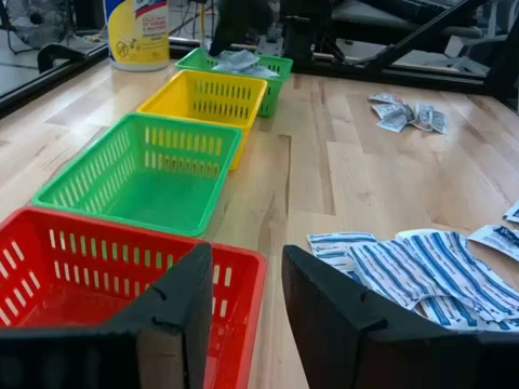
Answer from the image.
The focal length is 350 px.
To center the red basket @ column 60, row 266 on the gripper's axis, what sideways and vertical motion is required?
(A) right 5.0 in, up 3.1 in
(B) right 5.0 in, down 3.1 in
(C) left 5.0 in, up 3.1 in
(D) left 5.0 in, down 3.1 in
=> D
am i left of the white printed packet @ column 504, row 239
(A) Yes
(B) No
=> A
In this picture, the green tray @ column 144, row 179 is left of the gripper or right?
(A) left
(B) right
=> A
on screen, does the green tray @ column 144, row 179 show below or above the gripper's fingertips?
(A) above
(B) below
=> A
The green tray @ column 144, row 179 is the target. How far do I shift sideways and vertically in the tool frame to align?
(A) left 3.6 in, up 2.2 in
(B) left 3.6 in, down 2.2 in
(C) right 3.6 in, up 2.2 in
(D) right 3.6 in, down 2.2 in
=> B
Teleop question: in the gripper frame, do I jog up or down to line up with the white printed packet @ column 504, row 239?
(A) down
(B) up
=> A
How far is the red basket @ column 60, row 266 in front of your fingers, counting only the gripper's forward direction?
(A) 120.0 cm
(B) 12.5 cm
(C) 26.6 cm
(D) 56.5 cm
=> B
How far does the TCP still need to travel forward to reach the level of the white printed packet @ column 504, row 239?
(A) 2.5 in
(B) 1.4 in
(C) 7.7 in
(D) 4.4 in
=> C
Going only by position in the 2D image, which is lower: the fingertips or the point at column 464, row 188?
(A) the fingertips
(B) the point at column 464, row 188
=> A
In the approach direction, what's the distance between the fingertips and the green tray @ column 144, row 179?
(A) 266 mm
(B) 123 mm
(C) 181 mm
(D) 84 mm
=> A
